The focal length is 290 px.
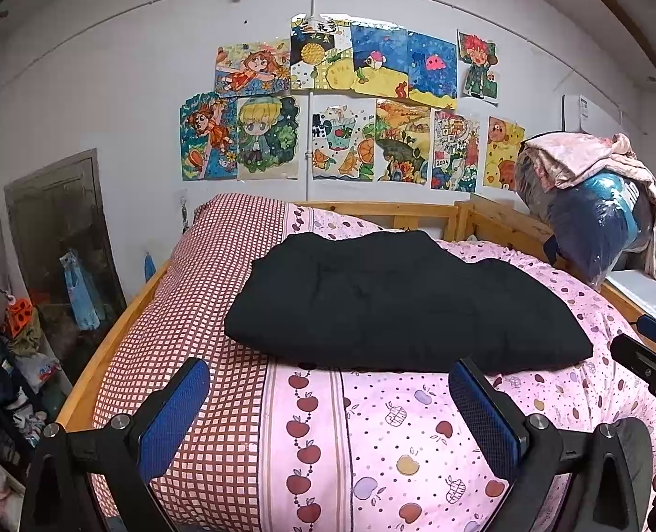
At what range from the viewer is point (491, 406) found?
0.244 feet

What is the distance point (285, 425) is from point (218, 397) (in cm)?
7.9

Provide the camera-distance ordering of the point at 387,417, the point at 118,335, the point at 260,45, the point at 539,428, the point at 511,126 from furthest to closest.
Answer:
1. the point at 511,126
2. the point at 260,45
3. the point at 118,335
4. the point at 387,417
5. the point at 539,428

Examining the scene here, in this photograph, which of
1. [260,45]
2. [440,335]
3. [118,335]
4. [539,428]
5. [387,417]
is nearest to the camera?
[539,428]

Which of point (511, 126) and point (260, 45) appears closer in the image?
point (260, 45)

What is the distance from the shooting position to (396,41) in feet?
3.088

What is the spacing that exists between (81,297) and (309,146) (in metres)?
1.452

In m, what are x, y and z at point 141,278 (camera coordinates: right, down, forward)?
(-0.929, 0.052, 1.227)

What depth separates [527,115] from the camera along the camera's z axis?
43.73 inches

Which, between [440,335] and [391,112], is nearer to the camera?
[440,335]

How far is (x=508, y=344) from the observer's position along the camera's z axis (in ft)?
0.931

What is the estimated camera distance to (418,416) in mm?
233

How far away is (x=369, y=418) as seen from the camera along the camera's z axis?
0.230 metres

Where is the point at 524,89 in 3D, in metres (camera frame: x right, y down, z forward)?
(1.026, -0.951, 1.046)

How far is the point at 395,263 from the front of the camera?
0.373 m

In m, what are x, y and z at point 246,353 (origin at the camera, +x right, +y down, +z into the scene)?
(-0.092, 0.098, 0.305)

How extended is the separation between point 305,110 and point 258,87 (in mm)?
221

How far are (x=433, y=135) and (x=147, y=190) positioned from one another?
1.292 meters

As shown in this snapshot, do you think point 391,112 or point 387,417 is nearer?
point 387,417

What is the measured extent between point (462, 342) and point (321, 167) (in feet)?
3.312

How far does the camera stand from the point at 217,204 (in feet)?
2.050

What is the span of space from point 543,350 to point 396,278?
0.228m

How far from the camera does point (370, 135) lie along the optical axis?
1.112 metres
